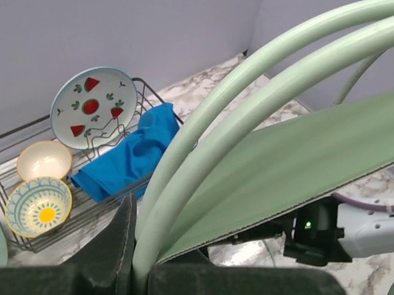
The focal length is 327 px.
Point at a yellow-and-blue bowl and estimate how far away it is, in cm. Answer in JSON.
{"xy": [40, 206], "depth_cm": 64.2}
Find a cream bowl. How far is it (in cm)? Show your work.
Position in the image: (44, 160)
Opposite edges: (16, 162), (71, 157)
Size in pixels = sqrt((71 - 16)^2 + (162 - 157)^2) = 55 px
Physical size ≈ 11.3 cm
Distance = focal length * physical size / size in pixels = 327 * 11.3 / 55 = 67.2 cm
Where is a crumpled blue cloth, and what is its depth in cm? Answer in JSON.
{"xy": [130, 162], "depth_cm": 66.6}
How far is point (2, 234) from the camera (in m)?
0.643
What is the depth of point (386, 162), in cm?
7.2
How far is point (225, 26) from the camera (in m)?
0.888
